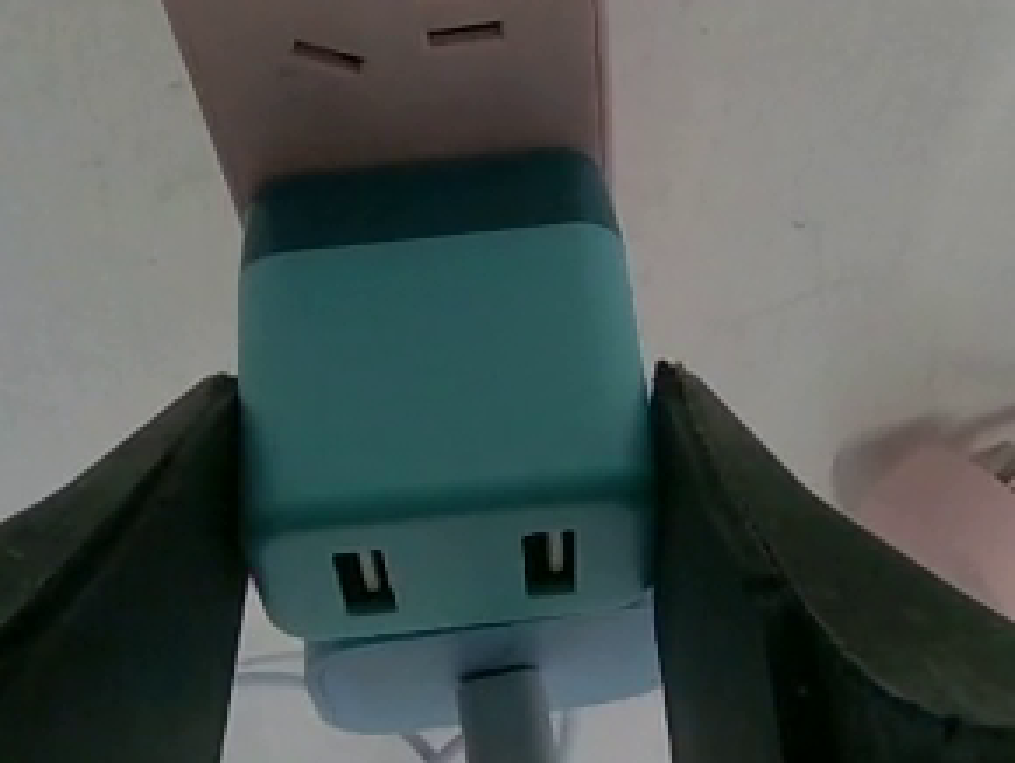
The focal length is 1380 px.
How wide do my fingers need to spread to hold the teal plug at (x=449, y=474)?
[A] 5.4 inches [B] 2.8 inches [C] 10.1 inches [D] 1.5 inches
[D] 1.5 inches
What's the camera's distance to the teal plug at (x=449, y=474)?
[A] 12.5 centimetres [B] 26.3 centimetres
[A] 12.5 centimetres
